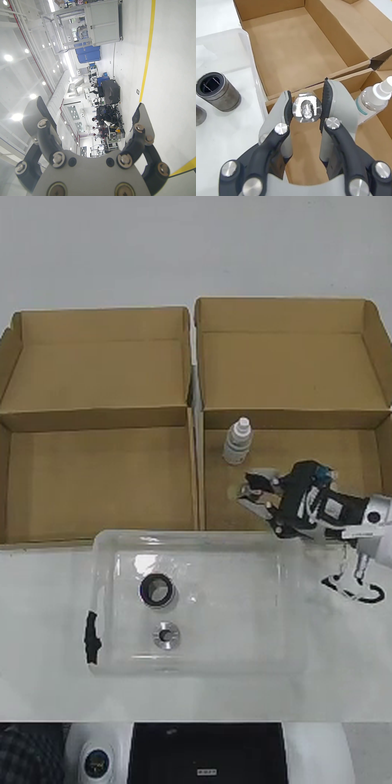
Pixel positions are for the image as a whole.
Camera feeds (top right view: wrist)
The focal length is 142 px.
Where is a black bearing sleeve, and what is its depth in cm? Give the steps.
Position in the image: (217, 91)
Endpoints: (210, 104), (227, 79)
Span in pixels = sqrt((227 - 210)^2 + (104 - 79)^2) = 30 px
Actual span: about 5.2 cm
Depth = focal length * actual span / span in pixels = 142 * 5.2 / 30 = 24.6 cm
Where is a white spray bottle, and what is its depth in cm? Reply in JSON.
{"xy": [374, 100], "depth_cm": 19.5}
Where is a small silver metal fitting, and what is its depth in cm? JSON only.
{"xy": [305, 112], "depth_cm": 11.1}
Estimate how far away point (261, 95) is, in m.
0.203
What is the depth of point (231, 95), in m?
0.263
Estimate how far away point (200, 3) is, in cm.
45.7
